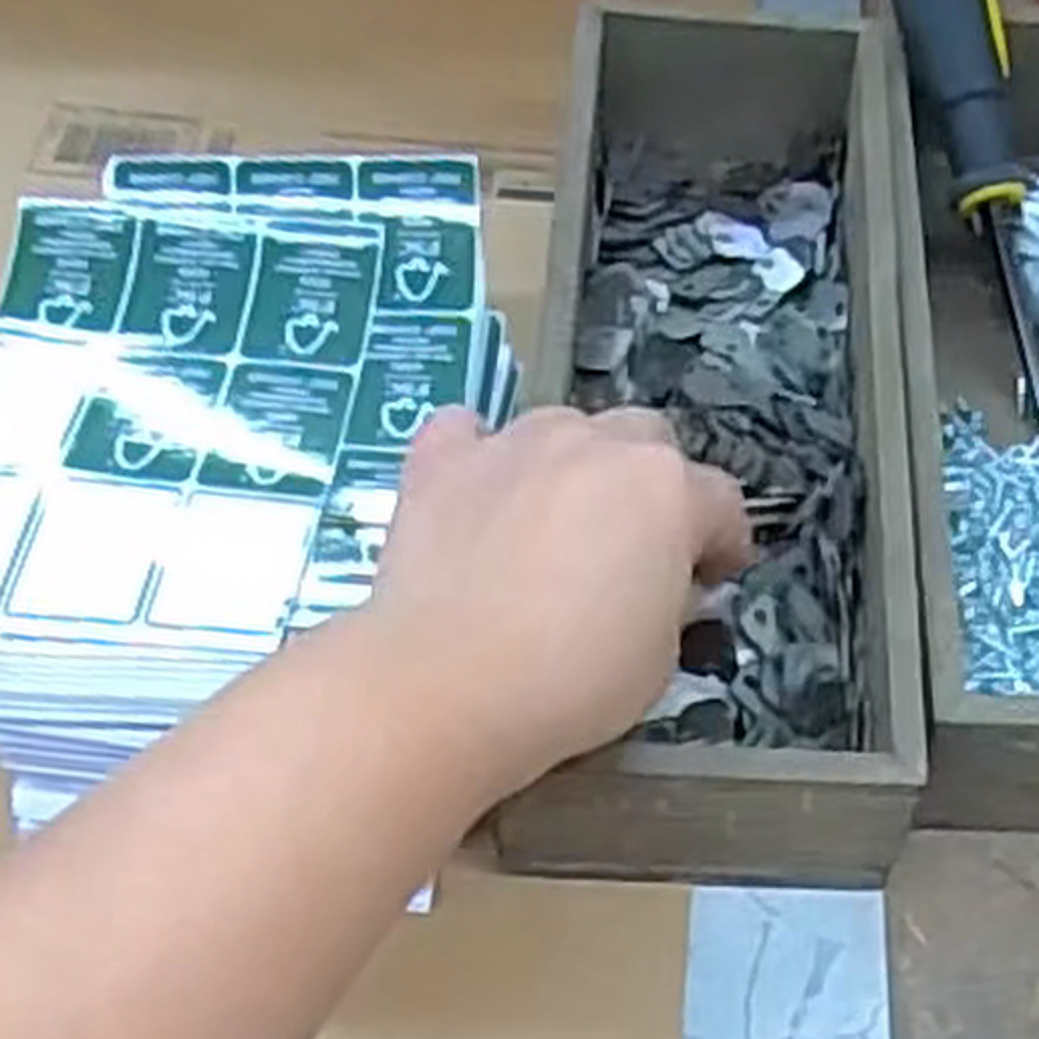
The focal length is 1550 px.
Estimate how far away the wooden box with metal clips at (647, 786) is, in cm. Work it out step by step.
Edges: (747, 19), (691, 883)
True span ≈ 25.4 cm
Span in the image = sqrt((747 - 691)^2 + (883 - 19)^2) = 866 px
Distance = focal length * true span / span in the image = 1550 * 25.4 / 866 = 45.5 cm
